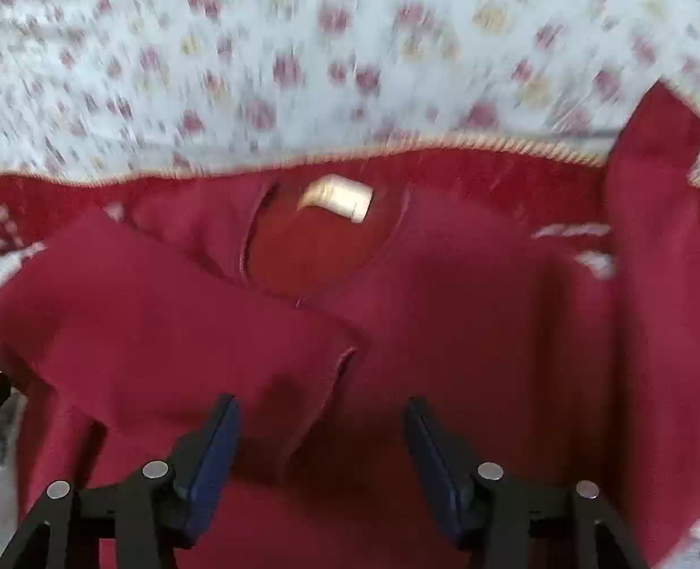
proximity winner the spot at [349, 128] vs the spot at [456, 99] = spot at [456, 99]
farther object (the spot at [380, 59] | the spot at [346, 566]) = spot at [380, 59]
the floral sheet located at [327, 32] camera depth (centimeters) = 22.2
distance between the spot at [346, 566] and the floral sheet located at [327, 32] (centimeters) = 32.2
